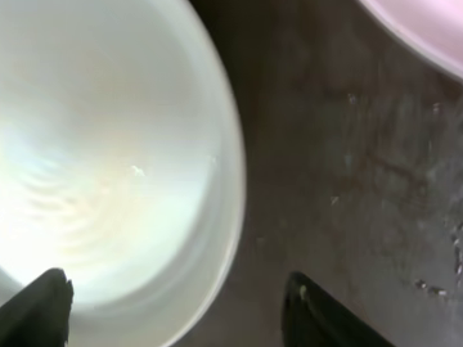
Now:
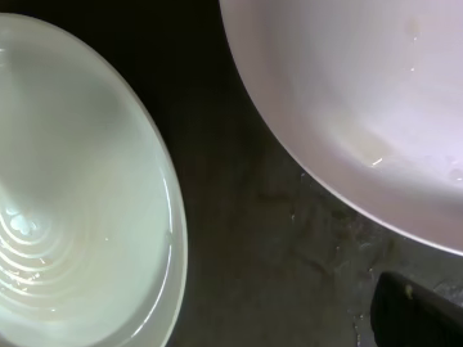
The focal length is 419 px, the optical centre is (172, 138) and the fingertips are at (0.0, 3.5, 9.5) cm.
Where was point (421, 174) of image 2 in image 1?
out of view
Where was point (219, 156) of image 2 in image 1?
[272, 45]
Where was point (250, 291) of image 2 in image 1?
[317, 211]
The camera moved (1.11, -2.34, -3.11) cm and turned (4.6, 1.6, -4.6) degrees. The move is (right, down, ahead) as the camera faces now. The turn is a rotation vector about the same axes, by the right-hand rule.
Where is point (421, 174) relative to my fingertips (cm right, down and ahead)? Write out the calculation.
Same point in image 1: out of view, so can't triangulate
Depth by eye ≈ 14.3 cm
Right of the camera = (x - centre x) · depth / focal length = (421 - 172) · 14.3 / 419 = 8.5 cm
Down from the camera = (y - centre y) · depth / focal length = (174 - 138) · 14.3 / 419 = 1.2 cm
From the fingertips = (right, down, depth) - fingertips = (8.5, 1.2, 14.3) - (0.0, 3.5, 9.5) = (8.5, -2.3, 4.8) cm
Would closing now pinch that exact spot? no
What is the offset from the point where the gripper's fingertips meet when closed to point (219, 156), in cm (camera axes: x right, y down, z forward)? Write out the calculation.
Same point in image 1: (272, 45)
Lens distortion: small
Corrected for the turn = (272, 45) rotated by (-4.6, -1.6, 4.6) degrees = (264, 88)
Parallax in y = 88 - 156 = -68 px
Pixels from centre = 88 - 138 = -50 px
Depth = (focal length · move down - pixels from centre · move ahead) / parallax = (419 · (-2.34) - (-50) · (-3.11)) / (-68) = (-980.46 - 155.5) / (-68) = -1135.96 / (-68) = 16.7 cm
Right of the camera = (x - centre x) · depth / focal length = (219 - 172) · 16.7 / 419 = 1.9 cm
Down from the camera = (y - centre y) · depth / focal length = (156 - 138) · 16.7 / 419 = 0.7 cm
From the fingertips = (right, down, depth) - fingertips = (1.9, 0.7, 16.7) - (0.0, 3.5, 9.5) = (1.9, -2.8, 7.2) cm
Would closing now pinch that exact spot? no
